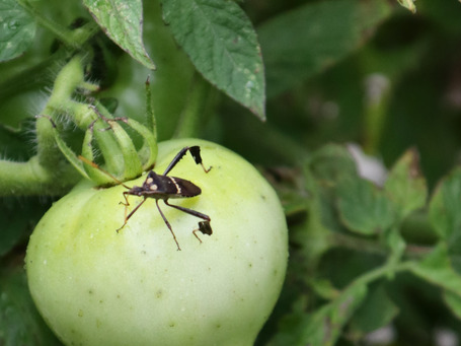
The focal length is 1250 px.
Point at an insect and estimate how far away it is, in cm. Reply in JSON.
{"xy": [168, 192], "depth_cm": 30.1}
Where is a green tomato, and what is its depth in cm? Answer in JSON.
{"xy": [158, 279], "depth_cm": 29.9}
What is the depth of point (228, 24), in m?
0.338
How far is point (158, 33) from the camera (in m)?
0.375
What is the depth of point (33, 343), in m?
0.367
